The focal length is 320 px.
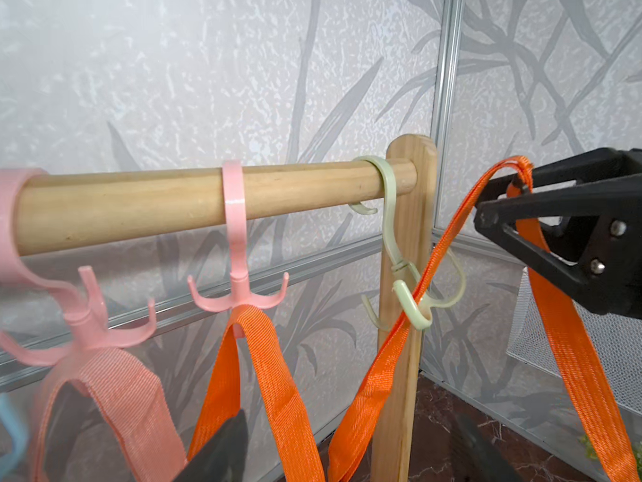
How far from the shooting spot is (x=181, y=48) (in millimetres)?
386

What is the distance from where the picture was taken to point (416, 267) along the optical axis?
0.28m

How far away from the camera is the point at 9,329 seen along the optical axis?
0.34 meters

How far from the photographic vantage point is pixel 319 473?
24.6 centimetres

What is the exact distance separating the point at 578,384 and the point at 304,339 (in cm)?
50.0

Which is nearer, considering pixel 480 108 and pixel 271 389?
pixel 271 389

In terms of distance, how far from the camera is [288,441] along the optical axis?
0.740ft

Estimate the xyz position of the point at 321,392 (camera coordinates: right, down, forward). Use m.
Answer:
(0.005, 0.318, 0.702)

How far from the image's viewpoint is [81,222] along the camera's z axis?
0.14 meters

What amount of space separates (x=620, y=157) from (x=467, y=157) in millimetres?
601

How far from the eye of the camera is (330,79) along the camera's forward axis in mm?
533

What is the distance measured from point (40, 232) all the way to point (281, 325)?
1.576 feet

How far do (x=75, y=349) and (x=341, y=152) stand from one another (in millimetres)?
486

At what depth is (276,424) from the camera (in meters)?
0.22

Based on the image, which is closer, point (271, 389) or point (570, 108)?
point (271, 389)

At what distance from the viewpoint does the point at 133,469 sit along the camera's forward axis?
0.17 metres

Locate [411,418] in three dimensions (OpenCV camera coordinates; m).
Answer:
(0.101, 0.183, 0.336)

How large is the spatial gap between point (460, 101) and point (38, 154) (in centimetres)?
74.0

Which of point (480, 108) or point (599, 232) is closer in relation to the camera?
point (599, 232)

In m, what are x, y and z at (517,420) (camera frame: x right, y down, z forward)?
(0.495, 0.420, 0.741)

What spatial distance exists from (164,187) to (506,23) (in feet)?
2.46

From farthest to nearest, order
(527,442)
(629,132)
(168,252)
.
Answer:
(527,442) > (629,132) > (168,252)

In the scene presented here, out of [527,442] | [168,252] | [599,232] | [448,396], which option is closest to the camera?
[599,232]
